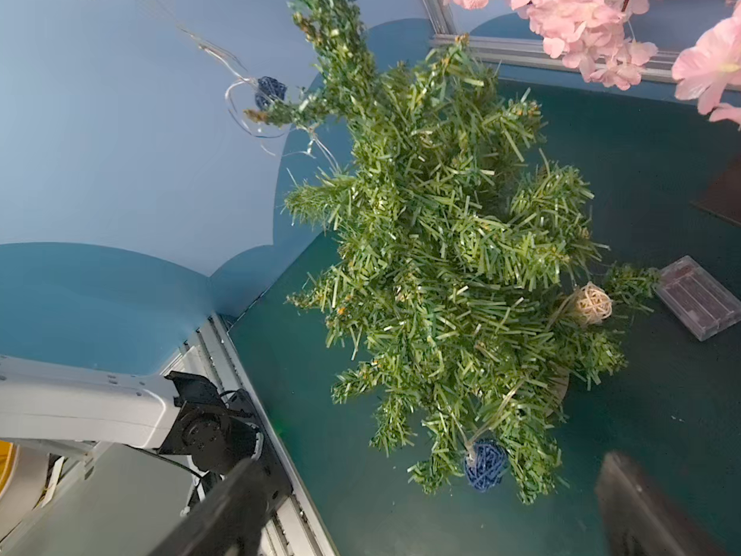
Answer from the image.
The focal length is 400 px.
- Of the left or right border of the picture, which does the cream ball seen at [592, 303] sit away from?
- Left.
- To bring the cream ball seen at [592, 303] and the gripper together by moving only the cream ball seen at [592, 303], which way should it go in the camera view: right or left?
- Left.
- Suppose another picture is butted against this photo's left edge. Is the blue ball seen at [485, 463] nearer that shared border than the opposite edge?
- No.
